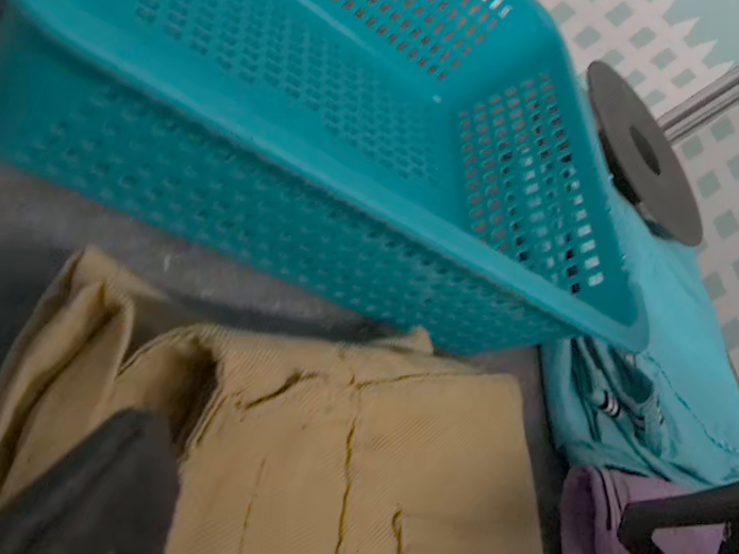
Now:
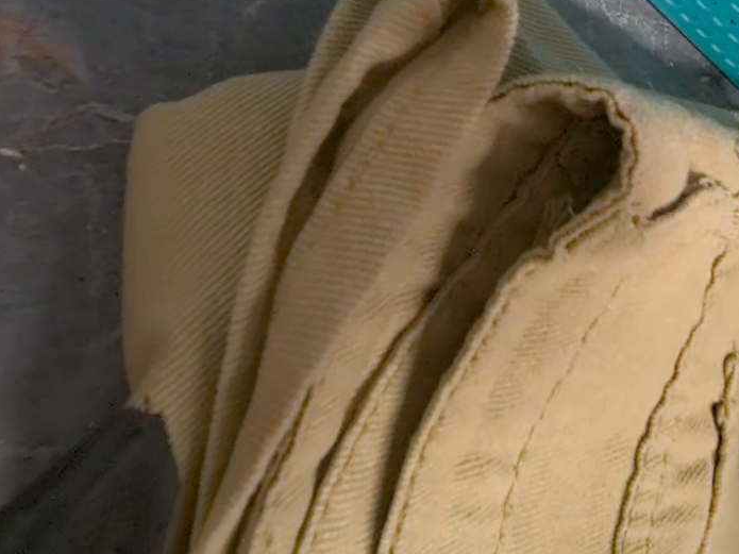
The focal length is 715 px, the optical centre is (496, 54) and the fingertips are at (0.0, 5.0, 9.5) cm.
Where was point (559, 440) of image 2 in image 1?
out of view
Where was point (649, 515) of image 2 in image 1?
out of view
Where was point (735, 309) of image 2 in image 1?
[385, 474]
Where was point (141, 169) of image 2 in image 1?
out of view
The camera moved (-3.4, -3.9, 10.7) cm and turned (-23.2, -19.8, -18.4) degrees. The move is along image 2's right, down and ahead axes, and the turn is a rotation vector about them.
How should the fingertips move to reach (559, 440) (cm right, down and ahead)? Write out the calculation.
In image 1: out of view, so can't triangulate
Depth: about 17.8 cm
Right of the camera: about 1.6 cm
Down from the camera: about 9.0 cm
From the fingertips = (right, down, depth) - fingertips = (1.6, 9.0, 17.8) - (0.0, 5.0, 9.5) = (1.6, 4.0, 8.3) cm
Between the fingers? no
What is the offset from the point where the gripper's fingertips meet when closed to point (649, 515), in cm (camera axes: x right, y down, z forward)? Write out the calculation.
In image 1: out of view, so can't triangulate
Depth: about 20.2 cm
Right of the camera: about 4.3 cm
Down from the camera: about 12.2 cm
From the fingertips = (right, down, depth) - fingertips = (4.3, 12.2, 20.2) - (0.0, 5.0, 9.5) = (4.3, 7.2, 10.7) cm
Between the fingers? no
